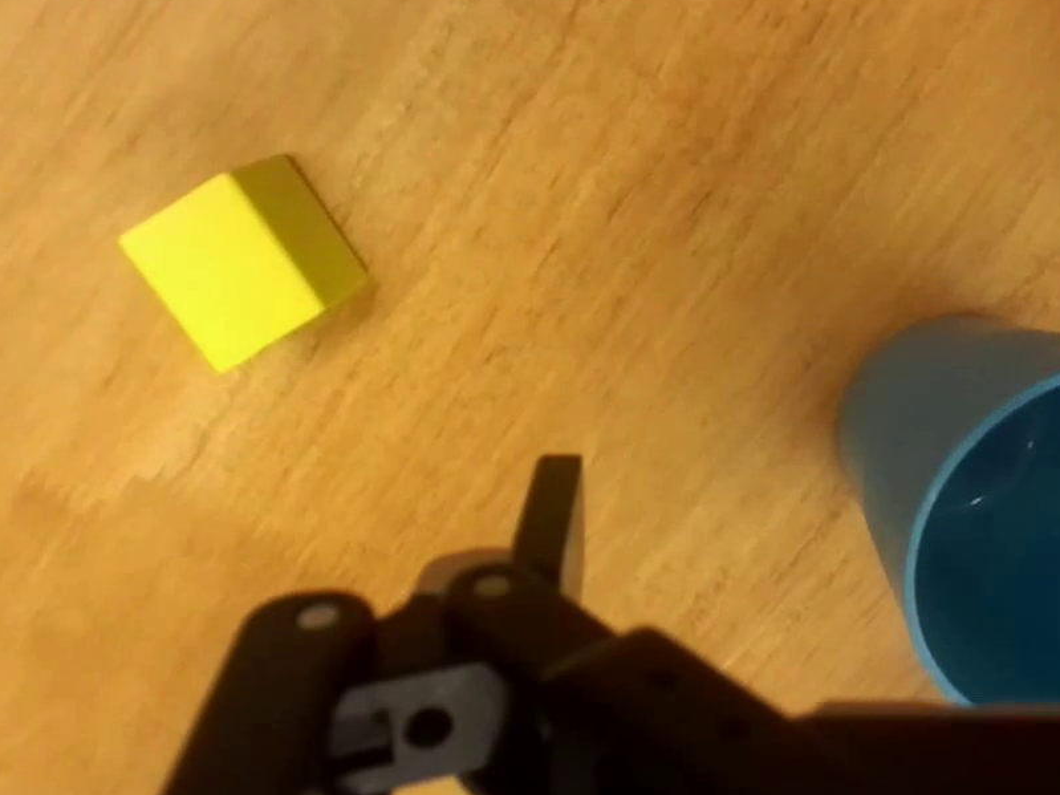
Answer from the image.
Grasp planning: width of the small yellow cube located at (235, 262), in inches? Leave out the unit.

1.6

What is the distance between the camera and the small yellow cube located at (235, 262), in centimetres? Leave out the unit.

20.3

